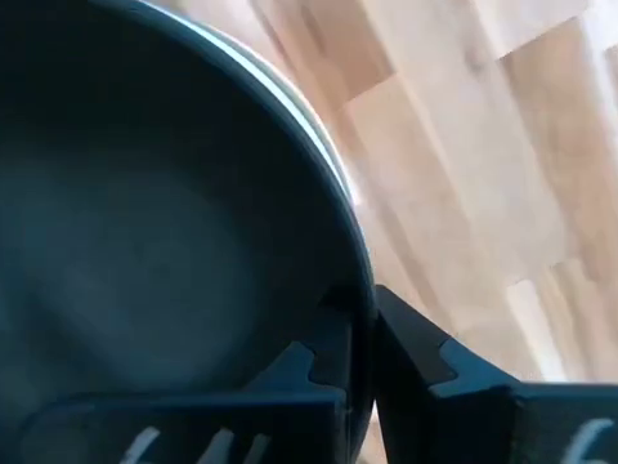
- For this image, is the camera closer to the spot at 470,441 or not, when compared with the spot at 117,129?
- yes
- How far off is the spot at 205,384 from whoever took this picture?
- 14.6 cm
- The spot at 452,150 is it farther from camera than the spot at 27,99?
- yes
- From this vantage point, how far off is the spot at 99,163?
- 13.1 cm
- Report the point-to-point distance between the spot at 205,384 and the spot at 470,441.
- 11.8 cm
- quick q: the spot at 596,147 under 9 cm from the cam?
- no
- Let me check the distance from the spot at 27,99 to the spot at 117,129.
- 2.4 cm
